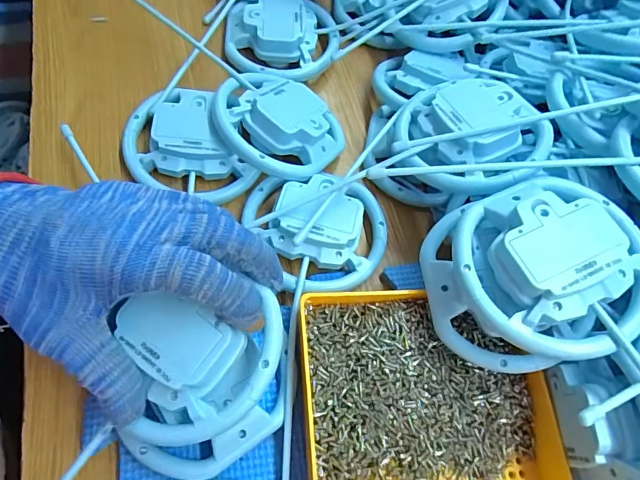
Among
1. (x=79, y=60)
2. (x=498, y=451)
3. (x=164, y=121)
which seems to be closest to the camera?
(x=498, y=451)

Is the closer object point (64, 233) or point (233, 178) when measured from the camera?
point (64, 233)

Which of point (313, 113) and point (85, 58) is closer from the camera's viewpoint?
point (313, 113)

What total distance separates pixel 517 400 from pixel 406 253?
13.2 centimetres

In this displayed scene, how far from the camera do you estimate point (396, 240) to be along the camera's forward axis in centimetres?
35.7

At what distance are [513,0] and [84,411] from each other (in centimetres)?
48.5

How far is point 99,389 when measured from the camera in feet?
0.682

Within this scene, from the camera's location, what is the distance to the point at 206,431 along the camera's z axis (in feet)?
0.725

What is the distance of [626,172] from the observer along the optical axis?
0.262 m

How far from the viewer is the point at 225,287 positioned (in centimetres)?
20.9

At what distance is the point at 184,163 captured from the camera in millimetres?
316

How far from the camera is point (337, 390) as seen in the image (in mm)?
253

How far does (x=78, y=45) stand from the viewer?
36.9 cm

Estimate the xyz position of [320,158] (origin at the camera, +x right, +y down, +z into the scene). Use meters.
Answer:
(0.000, -0.061, 0.328)

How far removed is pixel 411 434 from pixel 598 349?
4.29 inches

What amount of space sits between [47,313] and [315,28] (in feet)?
1.042

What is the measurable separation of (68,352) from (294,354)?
12.6cm

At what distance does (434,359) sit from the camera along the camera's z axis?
10.64 inches

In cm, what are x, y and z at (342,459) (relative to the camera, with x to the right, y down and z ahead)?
(1.2, 12.1, 24.6)

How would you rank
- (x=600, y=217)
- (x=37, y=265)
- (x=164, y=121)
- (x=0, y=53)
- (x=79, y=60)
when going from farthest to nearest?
(x=0, y=53) → (x=79, y=60) → (x=164, y=121) → (x=600, y=217) → (x=37, y=265)

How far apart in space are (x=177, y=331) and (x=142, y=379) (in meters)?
0.027

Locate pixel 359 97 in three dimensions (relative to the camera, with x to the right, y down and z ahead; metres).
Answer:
(0.037, -0.131, 0.401)

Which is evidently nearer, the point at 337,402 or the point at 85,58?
the point at 337,402
